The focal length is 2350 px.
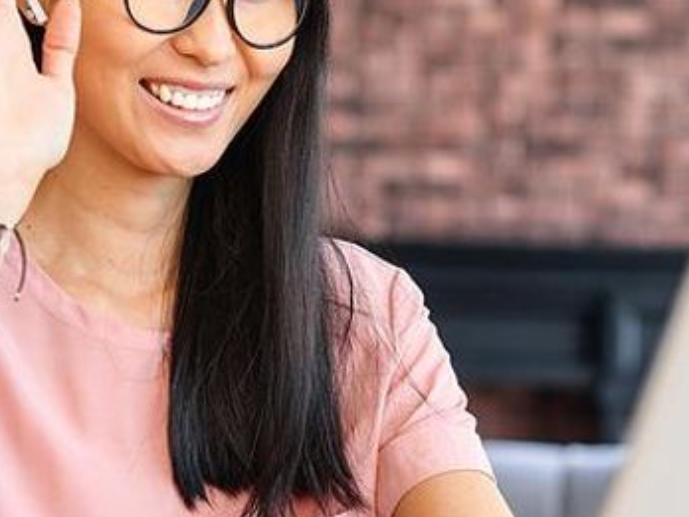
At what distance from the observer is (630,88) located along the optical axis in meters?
7.23

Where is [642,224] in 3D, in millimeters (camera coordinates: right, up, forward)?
(922, 104, 7247)

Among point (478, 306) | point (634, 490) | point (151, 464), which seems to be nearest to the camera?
point (634, 490)

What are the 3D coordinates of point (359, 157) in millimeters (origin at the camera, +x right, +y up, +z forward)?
(47, 317, 7370)

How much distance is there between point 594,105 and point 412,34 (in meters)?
0.61

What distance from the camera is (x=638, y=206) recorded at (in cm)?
724

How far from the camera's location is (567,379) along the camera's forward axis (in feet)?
23.5

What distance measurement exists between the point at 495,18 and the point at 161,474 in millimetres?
5523

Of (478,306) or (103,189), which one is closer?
(103,189)

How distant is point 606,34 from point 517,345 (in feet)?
3.28

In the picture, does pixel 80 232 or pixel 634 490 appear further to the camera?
pixel 80 232

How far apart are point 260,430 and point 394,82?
18.0ft

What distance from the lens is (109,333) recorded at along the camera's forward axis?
1902mm

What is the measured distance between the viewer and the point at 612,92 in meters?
7.24

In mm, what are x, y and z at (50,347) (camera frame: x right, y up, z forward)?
(-235, -71, 1884)

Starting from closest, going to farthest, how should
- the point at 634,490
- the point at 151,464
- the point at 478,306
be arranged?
the point at 634,490 → the point at 151,464 → the point at 478,306

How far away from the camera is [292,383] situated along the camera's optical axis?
1.89m

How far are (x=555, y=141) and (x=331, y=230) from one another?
5207 mm

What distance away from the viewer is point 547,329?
23.6 ft

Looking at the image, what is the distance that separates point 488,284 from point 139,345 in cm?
534

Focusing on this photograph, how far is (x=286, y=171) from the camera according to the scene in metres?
2.00

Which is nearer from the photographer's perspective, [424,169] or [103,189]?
[103,189]

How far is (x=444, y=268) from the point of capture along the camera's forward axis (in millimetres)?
7234
